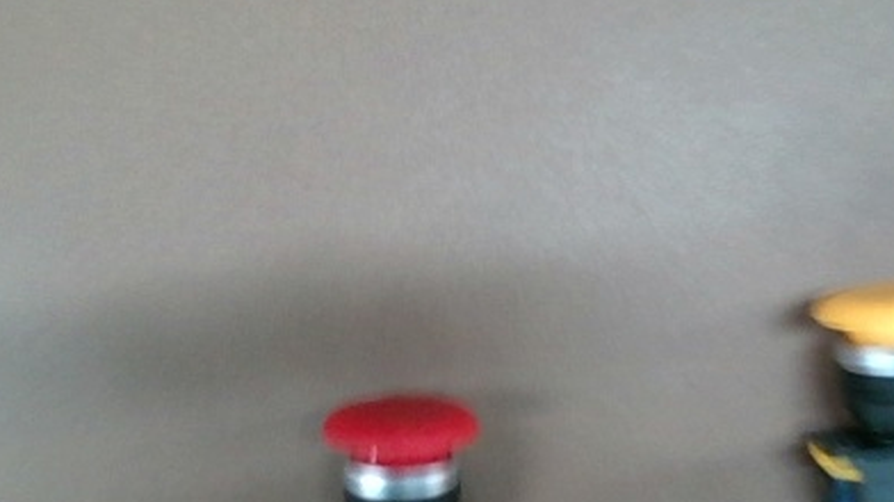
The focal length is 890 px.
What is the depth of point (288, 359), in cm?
23.1
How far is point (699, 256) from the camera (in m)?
0.23
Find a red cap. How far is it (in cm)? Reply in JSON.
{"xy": [397, 430], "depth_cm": 21.5}
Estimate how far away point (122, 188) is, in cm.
22.4
